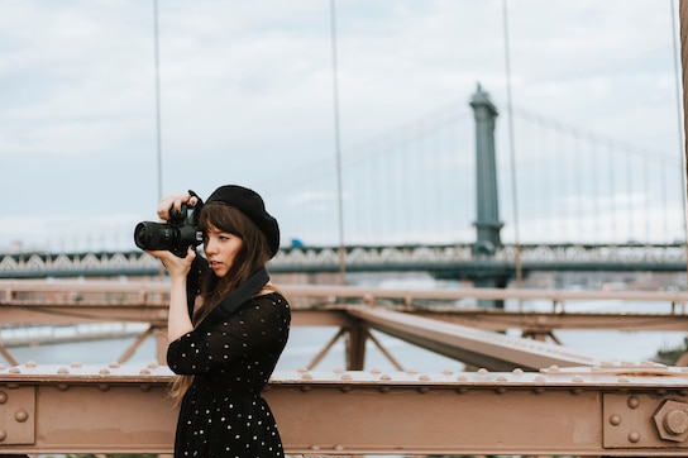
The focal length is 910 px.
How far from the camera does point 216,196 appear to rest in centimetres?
231

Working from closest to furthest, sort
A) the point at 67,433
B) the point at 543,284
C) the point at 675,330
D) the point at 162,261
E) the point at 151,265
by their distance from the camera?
the point at 162,261, the point at 67,433, the point at 675,330, the point at 151,265, the point at 543,284

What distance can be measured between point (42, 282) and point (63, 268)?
600 inches

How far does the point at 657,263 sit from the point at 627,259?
6.87 ft

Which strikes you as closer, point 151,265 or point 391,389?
point 391,389

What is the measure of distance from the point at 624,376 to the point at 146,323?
7.21m

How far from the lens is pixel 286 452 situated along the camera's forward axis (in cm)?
274

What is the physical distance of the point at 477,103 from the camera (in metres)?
45.4

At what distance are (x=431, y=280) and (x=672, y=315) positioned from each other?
93.9 feet

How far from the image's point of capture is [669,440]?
2.78 m

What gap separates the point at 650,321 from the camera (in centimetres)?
948

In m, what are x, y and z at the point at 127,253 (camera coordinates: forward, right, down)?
(28.24, -6.71, 0.76)

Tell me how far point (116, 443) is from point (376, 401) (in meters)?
0.80

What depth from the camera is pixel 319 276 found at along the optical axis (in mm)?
34336

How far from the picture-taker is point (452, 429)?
9.28 feet

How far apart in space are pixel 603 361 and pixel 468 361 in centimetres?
160

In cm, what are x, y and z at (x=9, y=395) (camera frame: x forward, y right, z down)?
(276, -101, 50)

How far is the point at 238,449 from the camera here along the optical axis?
2289mm

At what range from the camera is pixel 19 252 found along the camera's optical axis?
48.4 feet

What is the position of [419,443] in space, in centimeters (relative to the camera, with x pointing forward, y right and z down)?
(282, 23, 67)

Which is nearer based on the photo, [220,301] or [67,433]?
[220,301]

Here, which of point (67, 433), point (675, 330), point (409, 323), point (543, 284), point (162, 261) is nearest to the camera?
point (162, 261)

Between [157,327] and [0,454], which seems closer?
[0,454]
